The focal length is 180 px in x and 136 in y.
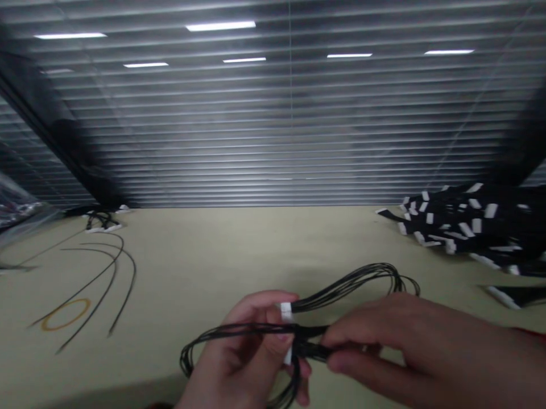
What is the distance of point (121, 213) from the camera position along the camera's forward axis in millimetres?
495

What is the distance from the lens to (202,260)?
1.038 ft

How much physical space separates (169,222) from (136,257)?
13.1cm

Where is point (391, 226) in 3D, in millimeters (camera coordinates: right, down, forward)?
(258, 62, 381)

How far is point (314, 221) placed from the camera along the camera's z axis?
421 mm

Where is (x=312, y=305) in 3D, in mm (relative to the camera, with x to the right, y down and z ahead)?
(34, 114, 150)

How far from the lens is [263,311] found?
6.60 inches

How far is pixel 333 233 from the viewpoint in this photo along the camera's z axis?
37.0 cm

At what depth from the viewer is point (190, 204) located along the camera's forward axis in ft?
1.800

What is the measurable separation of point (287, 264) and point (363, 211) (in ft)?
0.911

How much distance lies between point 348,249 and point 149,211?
1.731 feet

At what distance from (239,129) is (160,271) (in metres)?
0.450

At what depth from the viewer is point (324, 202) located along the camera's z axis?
1.629 ft

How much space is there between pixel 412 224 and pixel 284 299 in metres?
0.355

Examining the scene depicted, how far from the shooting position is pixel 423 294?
0.758 ft

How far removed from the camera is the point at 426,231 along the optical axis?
329 millimetres

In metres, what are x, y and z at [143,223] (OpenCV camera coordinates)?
(-0.306, 0.062, 0.442)
